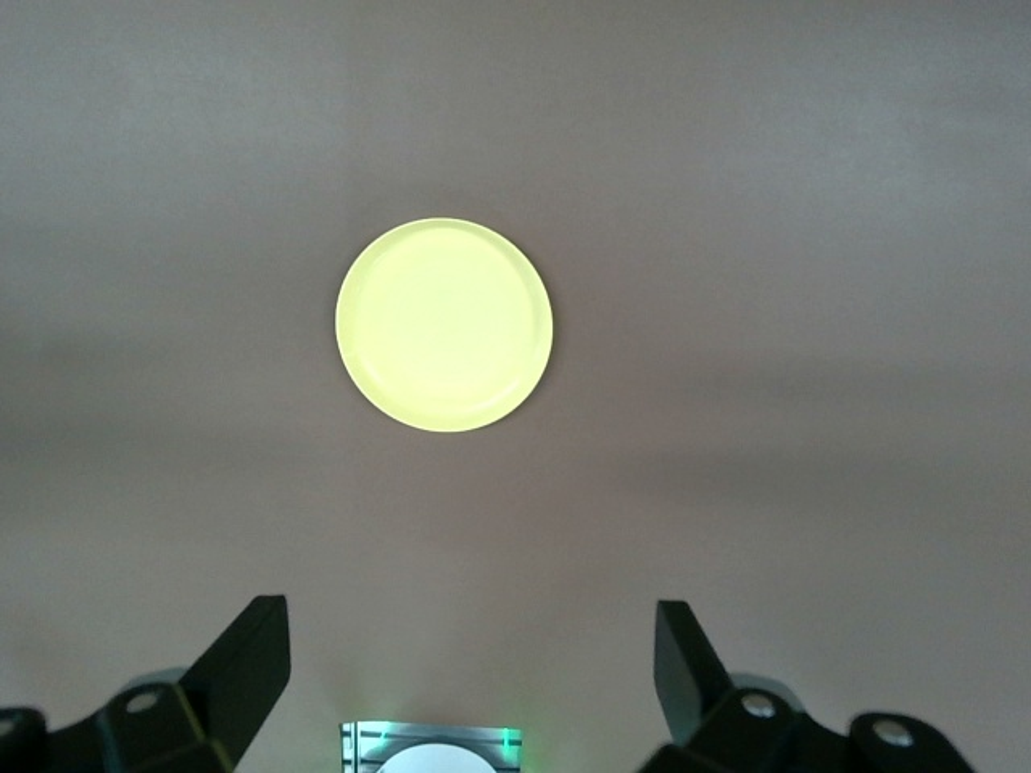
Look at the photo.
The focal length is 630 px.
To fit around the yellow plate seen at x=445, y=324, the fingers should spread 19 cm.
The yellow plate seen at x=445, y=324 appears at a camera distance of 54 cm.
